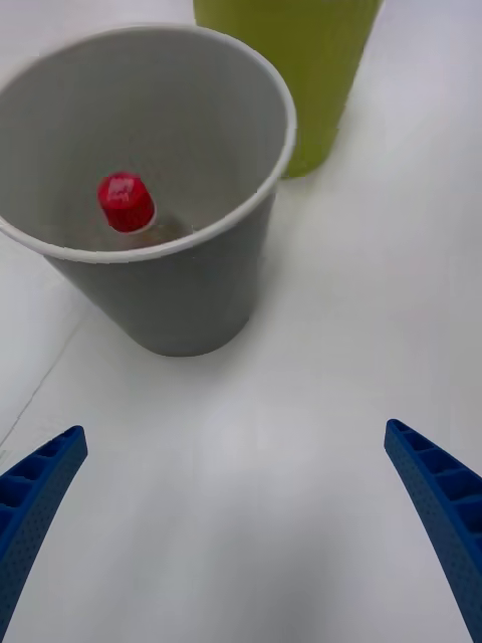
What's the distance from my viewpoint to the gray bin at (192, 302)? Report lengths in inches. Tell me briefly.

In camera coordinates, the gray bin at (192, 302) has a depth of 11.2 inches.

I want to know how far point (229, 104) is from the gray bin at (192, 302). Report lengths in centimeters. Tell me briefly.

The segment joining point (229, 104) and the gray bin at (192, 302) has a length of 16.4 centimeters.

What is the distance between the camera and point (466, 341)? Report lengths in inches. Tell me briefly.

In this image, the depth of point (466, 341) is roughly 16.4 inches.

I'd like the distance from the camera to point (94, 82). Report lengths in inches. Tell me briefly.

The estimated depth of point (94, 82) from the camera is 12.0 inches.

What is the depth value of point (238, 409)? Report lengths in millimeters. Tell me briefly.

Point (238, 409) appears at a camera distance of 400 millimeters.

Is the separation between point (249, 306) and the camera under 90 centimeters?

Yes

